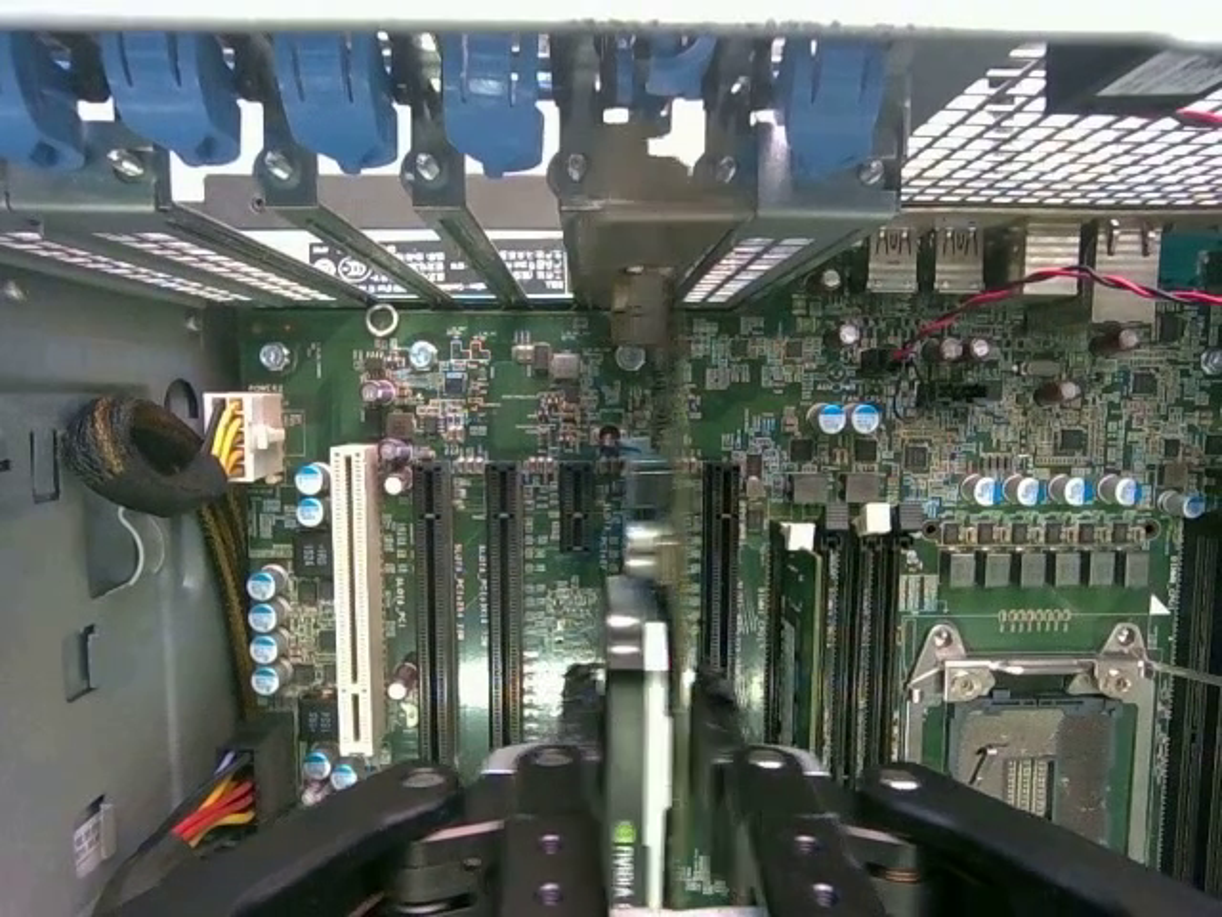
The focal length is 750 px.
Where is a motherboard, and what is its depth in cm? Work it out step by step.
Pixel: (930, 543)
Edges: (250, 508), (1183, 581)
Size in pixels = √((1183 - 250)² + (581 - 508)²) = 936 px
True size ≈ 27.5 cm
Distance from the camera = focal length · true size / size in pixels = 750 · 27.5 / 936 = 22.0 cm
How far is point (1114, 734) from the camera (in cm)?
22.5
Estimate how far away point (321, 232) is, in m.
0.12
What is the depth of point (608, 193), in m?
0.10
